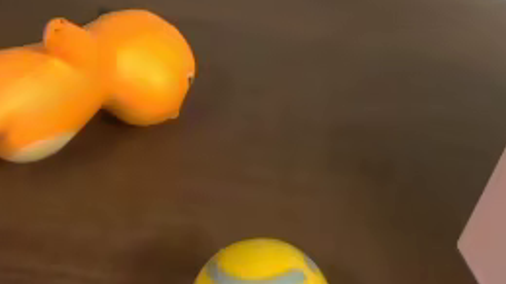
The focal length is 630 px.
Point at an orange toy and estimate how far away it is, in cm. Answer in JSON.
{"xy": [28, 92], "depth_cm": 30.6}
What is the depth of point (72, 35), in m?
0.338
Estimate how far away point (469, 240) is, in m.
0.325
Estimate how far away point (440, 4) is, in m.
0.592
